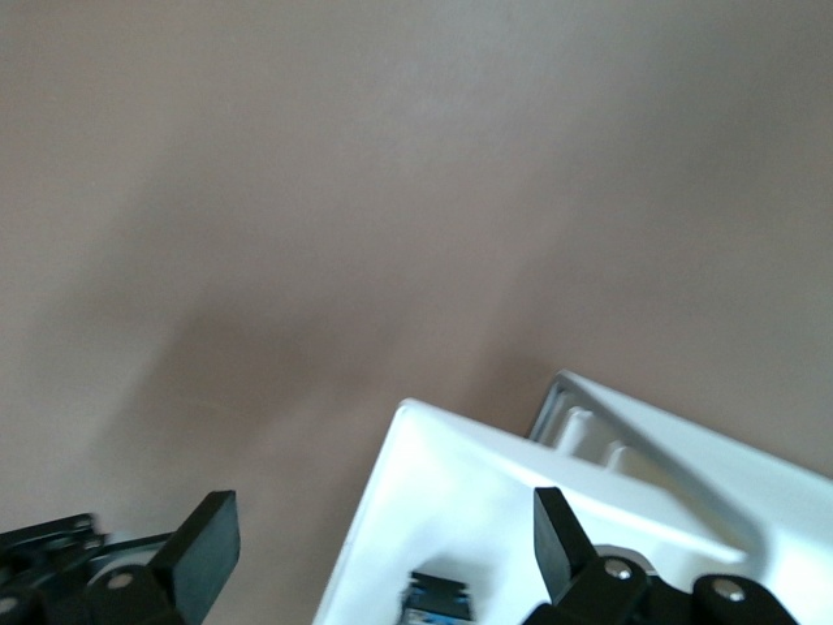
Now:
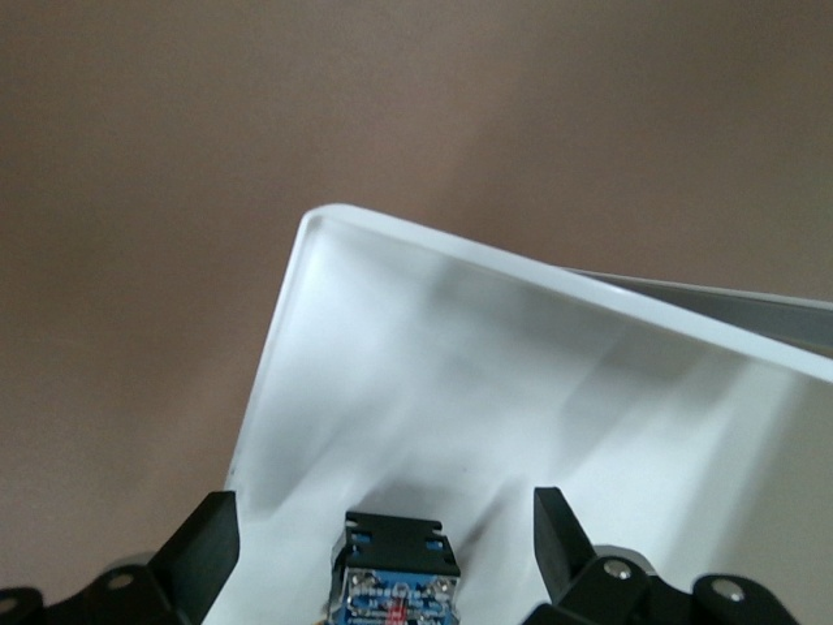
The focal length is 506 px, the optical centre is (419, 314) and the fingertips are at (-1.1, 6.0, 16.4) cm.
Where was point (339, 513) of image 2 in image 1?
[405, 573]
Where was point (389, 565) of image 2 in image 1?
[434, 610]
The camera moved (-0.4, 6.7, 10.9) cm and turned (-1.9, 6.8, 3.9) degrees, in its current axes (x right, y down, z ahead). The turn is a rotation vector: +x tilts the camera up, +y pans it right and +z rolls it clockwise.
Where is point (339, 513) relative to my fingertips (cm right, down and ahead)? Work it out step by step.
Same point in image 1: (405, 573)
Lens distortion: small
With the camera's turn undone = (405, 573) rotated by (1.9, -6.8, -3.9) degrees = (362, 557)
Shift in y = 557 - 513 = 44 px
Pixels from centre = 557 - 314 = 243 px
Depth = (focal length · move down - pixels from centre · move ahead) / shift = (506 · 6.7 - 243 · 10.9) / 44 = (3390.2 - 2648.7) / 44 = 741.5 / 44 = 16.9 cm
Right of the camera = (x - centre x) · depth / focal length = (339 - 419) · 16.9 / 506 = -2.7 cm
Down from the camera = (y - centre y) · depth / focal length = (513 - 314) · 16.9 / 506 = 6.6 cm
Offset = (right, down, depth) - fingertips = (-2.7, 6.6, 16.9) - (-1.1, 6.0, 16.4) = (-1.6, 0.6, 0.5) cm
Would the fingertips close on that exact spot? yes
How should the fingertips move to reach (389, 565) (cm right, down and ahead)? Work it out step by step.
Same point in image 1: (434, 610)
Lens distortion: small, but the point shifts too little to triangulate reliably
Depth by eye ≈ 14.1 cm
Right of the camera = (x - centre x) · depth / focal length = (389 - 419) · 14.1 / 506 = -0.8 cm
Down from the camera = (y - centre y) · depth / focal length = (565 - 314) · 14.1 / 506 = 7.0 cm
Offset = (right, down, depth) - fingertips = (-0.8, 7.0, 14.1) - (-1.1, 6.0, 16.4) = (0.3, 1.0, -2.3) cm
Would the fingertips close on that exact spot? yes
